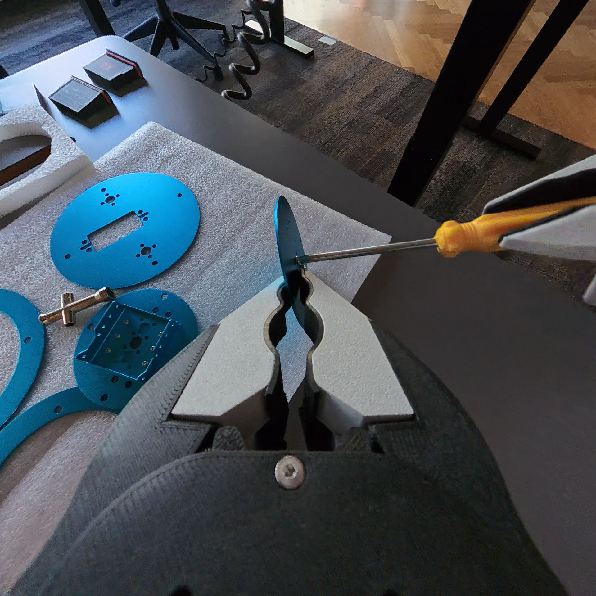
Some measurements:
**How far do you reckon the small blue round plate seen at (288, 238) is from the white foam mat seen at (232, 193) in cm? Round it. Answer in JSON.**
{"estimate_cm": 13}

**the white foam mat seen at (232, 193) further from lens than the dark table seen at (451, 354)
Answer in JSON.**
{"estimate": true}

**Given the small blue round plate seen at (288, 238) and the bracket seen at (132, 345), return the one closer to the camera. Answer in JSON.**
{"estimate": "small blue round plate"}

